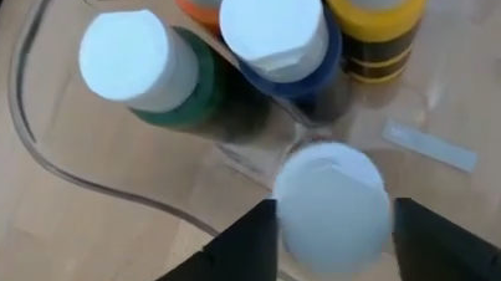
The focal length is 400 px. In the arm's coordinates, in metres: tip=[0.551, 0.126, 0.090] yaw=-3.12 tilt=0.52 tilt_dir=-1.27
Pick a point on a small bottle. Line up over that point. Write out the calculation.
Small bottle: at (152, 69)
Where the gripper would land: (332, 212)
Gap right in the image ≈ -0.041 m
Gap up in the image ≈ 0.035 m
Image right, in the arm's axes = (cos(yaw), sin(yaw)) = (cos(-3.12), sin(-3.12)) = (-1.000, -0.022)
Image up, in the arm's axes = (-sin(yaw), cos(yaw)) = (0.022, -1.000)
Move = gap right · image right + gap up · image up = -0.041 · (-1.000, -0.022) + 0.035 · (0.022, -1.000) = (0.042, -0.034) m
Target = tip + move = (0.551, 0.126) + (0.042, -0.034) = (0.593, 0.092) m
Length of the move = √(0.042² + (-0.034)²) = 0.054 m
Lined up to begin with (within 0.02 m)? 0.054 ≥ 0.02, so no
